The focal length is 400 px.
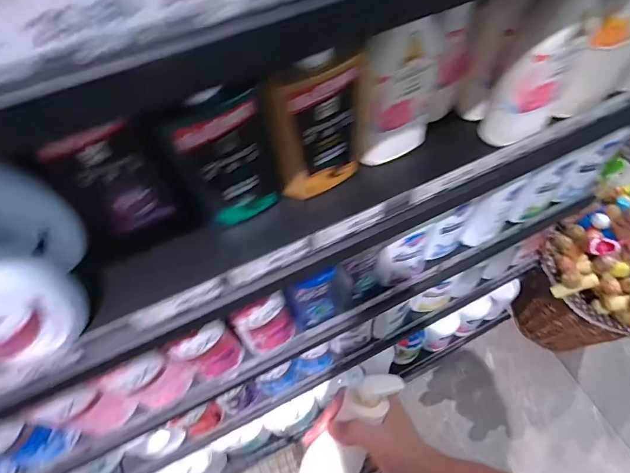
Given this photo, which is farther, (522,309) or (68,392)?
(522,309)

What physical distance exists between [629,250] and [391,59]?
1.014 m

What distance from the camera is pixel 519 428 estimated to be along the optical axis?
4.375ft

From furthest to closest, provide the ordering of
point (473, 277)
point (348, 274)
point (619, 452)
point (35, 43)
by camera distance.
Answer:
point (619, 452)
point (473, 277)
point (348, 274)
point (35, 43)

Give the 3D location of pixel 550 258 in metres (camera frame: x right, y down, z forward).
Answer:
(0.703, 0.065, 1.135)

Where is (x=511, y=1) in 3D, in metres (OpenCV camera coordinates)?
(0.228, -0.271, 0.444)

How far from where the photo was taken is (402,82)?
0.444 meters

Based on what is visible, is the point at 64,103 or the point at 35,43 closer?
the point at 35,43

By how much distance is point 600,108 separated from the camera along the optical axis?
539 mm

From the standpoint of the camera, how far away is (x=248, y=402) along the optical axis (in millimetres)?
975

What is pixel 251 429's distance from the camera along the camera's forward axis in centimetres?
112.7

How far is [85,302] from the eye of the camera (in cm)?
44.8

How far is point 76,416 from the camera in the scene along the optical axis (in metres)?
0.582

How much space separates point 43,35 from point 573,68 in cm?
54.4

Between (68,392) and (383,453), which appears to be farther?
(68,392)

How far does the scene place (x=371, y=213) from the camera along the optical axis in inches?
18.77

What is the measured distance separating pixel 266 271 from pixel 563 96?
45.7 centimetres

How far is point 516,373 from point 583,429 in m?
0.258

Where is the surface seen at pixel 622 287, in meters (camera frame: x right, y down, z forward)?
(0.824, 0.135, 1.005)

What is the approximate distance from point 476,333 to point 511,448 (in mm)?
413

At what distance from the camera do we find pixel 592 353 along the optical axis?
1.410 meters

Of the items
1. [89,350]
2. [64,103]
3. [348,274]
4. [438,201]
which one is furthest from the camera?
[348,274]

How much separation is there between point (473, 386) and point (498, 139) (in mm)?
1135
